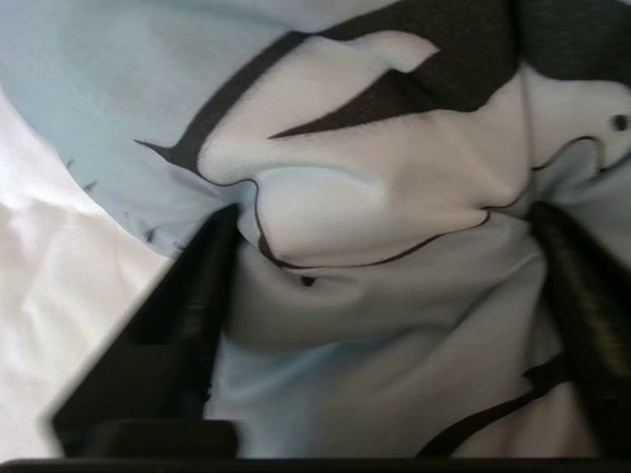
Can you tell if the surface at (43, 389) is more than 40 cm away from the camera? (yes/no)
No

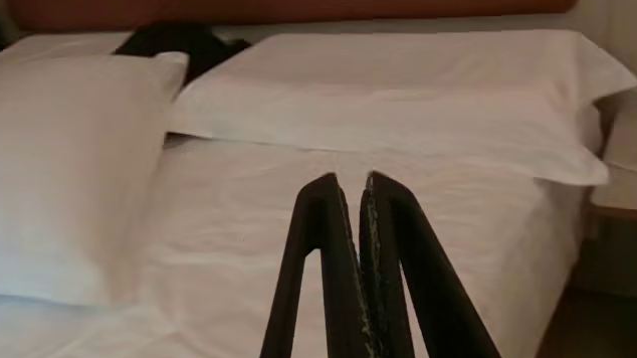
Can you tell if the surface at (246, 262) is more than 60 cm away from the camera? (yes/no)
Yes

